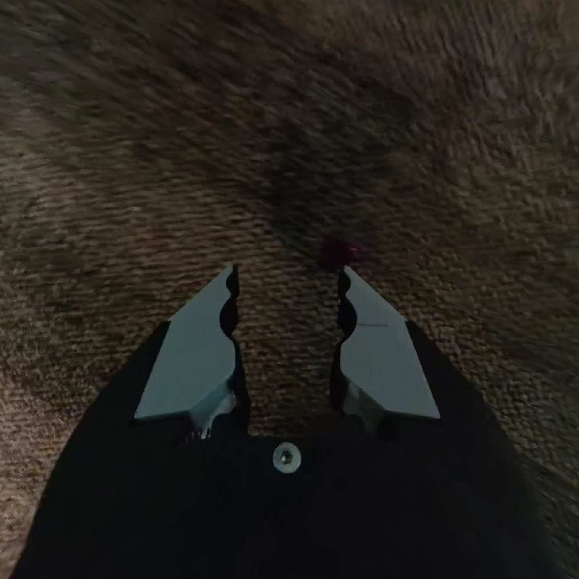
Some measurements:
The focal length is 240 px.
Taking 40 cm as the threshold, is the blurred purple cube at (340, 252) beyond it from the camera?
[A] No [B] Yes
A
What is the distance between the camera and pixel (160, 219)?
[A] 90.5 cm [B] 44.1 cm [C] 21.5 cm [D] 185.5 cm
C
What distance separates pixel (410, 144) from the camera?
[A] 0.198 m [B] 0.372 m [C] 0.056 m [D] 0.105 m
A
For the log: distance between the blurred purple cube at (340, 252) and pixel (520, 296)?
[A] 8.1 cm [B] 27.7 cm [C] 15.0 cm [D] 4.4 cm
C
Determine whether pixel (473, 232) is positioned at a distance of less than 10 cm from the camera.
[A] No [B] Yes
A
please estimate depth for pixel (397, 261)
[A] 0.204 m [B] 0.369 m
A
